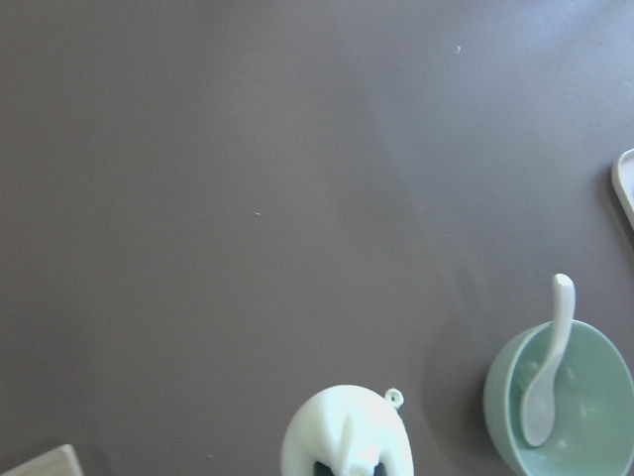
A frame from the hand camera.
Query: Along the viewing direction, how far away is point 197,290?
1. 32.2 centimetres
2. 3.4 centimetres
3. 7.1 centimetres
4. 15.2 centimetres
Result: 1.
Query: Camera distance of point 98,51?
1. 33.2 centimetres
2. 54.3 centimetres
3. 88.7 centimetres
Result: 1.
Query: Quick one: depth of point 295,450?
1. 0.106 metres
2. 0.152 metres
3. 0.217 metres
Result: 2.
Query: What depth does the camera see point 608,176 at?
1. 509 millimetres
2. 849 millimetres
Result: 1.
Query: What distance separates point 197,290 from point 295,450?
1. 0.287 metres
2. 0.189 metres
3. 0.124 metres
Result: 2.
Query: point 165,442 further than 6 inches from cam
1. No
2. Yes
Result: 2.
